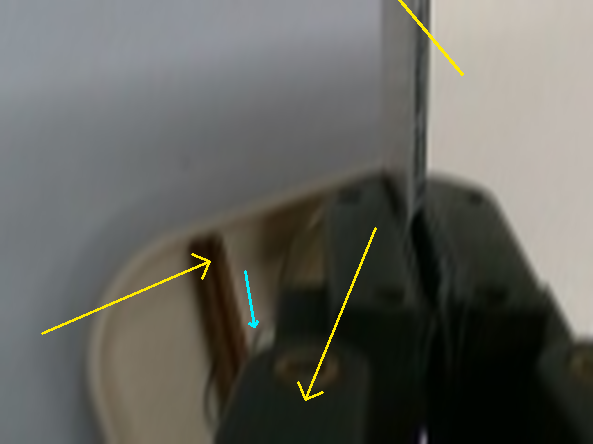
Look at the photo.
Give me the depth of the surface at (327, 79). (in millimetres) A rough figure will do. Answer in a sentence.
The camera is 245 mm from the surface at (327, 79).
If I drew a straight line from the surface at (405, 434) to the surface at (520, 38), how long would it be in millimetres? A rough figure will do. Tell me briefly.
Around 89 mm, point to point.
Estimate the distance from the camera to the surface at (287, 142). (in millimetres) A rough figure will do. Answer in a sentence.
The camera is 239 mm from the surface at (287, 142).
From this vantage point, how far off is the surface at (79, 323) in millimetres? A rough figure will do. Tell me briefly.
212 mm or so.
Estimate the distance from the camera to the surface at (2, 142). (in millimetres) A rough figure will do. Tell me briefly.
202 mm.
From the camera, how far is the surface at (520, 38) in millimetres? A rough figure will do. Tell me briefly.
Approximately 144 mm.
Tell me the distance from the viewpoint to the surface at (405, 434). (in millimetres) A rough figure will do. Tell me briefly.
Approximately 81 mm.
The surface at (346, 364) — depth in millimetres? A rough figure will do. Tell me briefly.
Approximately 74 mm.
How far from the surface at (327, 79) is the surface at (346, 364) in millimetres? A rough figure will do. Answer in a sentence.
My estimate is 180 mm.
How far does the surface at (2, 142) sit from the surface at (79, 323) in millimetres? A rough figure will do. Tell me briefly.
Best guess: 50 mm.
